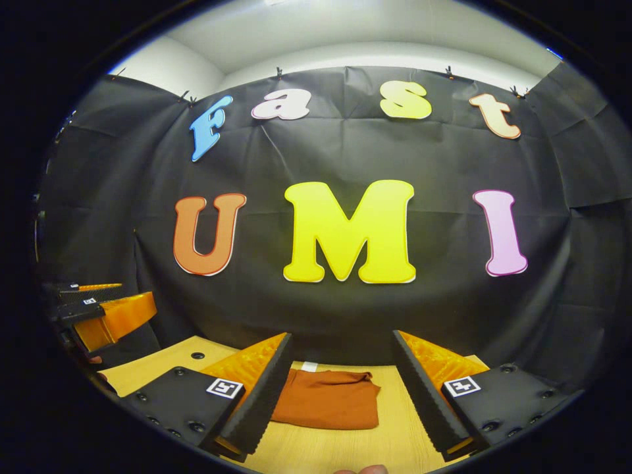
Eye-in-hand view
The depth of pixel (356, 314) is 52.4 cm.
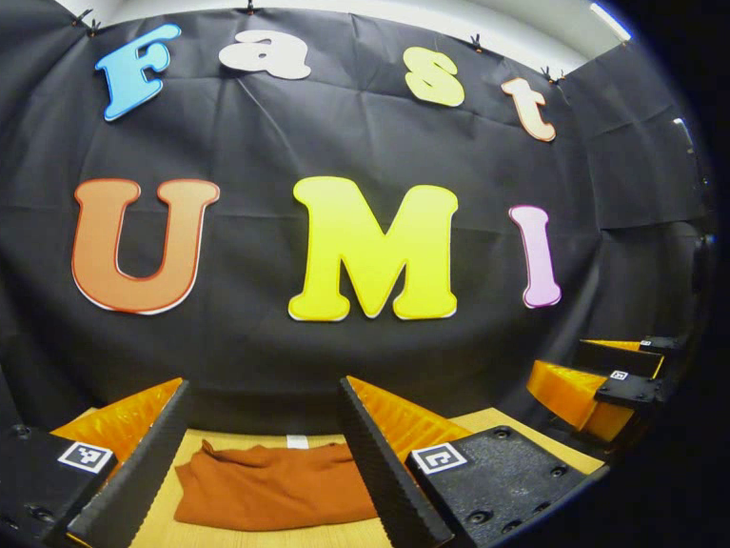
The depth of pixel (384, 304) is 58.2 cm.
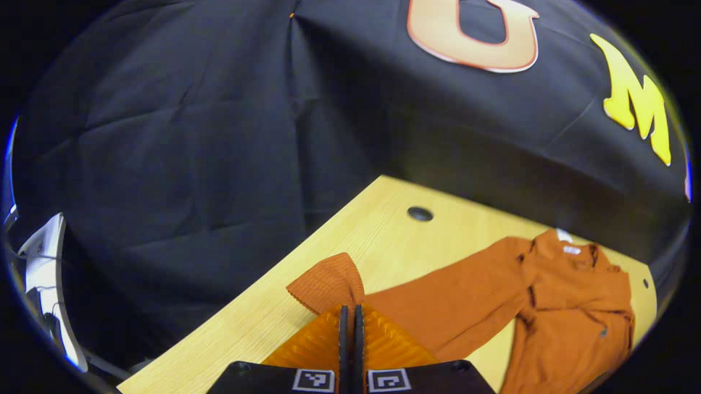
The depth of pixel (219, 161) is 47.2 cm.
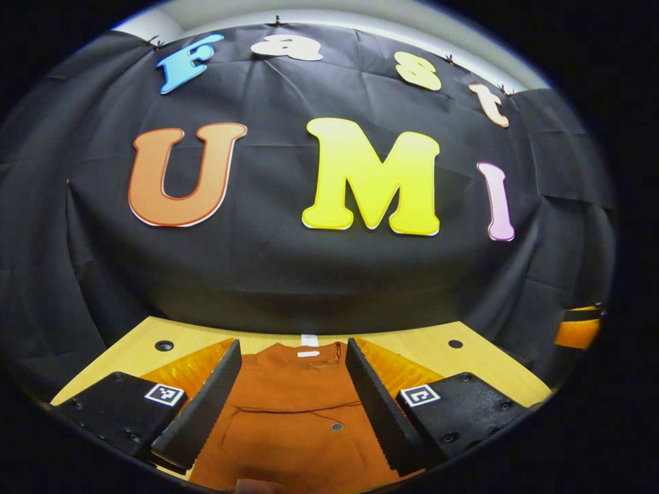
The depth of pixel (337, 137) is 44.4 cm.
